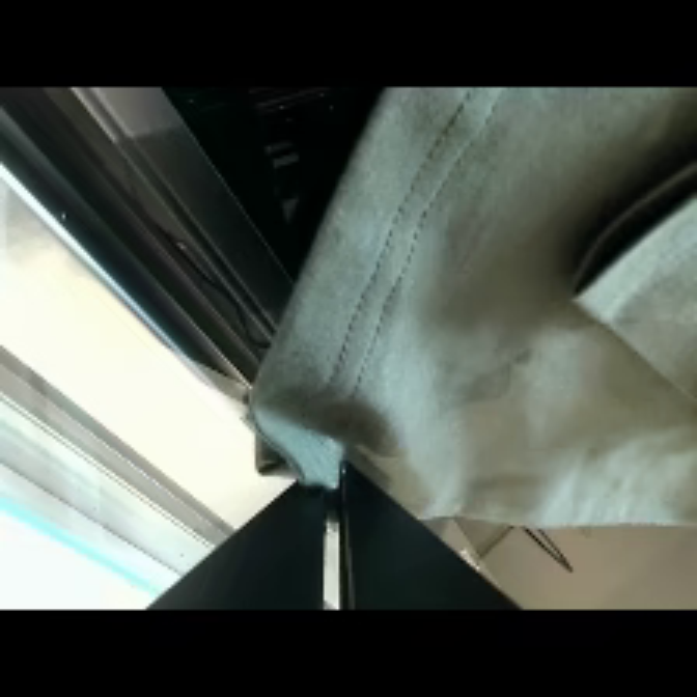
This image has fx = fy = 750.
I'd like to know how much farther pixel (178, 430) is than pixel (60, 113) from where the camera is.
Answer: 5.6 centimeters.
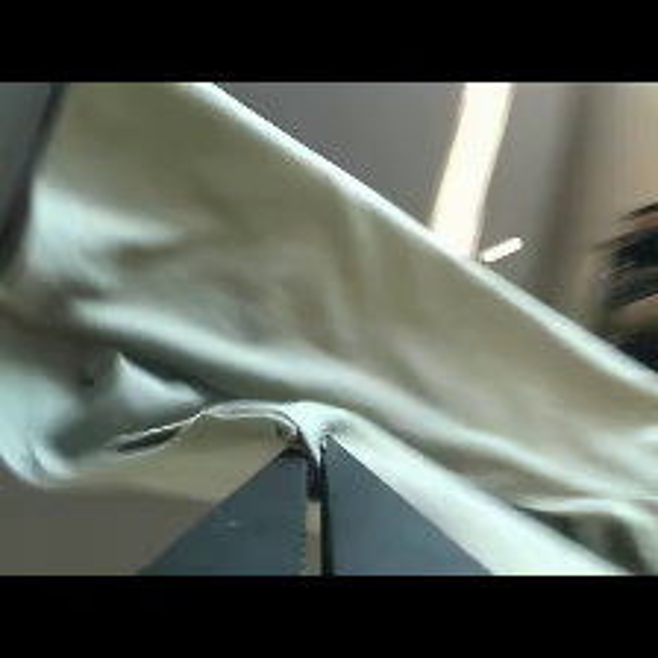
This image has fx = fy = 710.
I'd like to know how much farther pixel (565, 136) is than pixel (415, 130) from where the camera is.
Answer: 8.3 centimeters.
